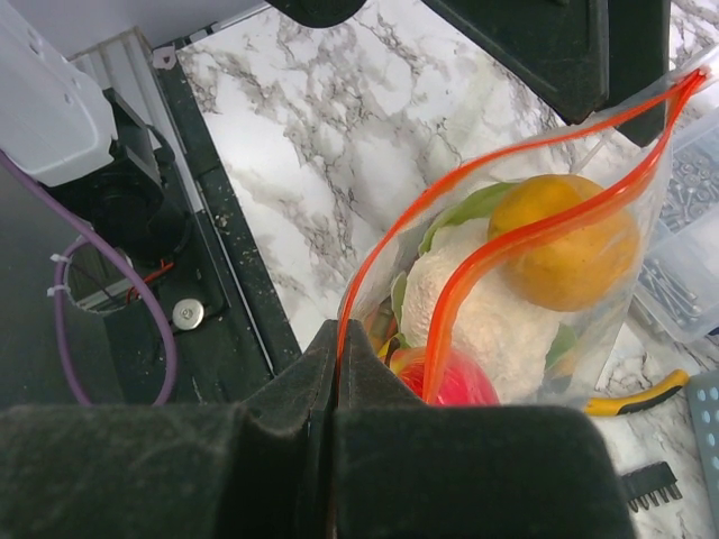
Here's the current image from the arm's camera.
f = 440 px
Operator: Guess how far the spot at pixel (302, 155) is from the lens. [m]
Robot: 0.444
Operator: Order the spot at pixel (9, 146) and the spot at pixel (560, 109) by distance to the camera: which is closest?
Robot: spot at pixel (560, 109)
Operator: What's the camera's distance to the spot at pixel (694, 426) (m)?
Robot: 0.316
